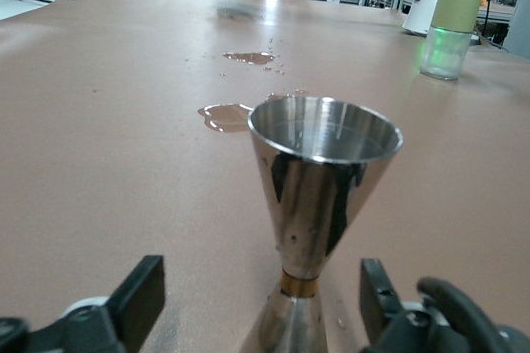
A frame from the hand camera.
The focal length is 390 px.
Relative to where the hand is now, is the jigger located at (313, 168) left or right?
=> Right.
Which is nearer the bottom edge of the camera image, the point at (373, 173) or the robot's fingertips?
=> The robot's fingertips.
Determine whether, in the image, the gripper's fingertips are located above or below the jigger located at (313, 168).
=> Below.
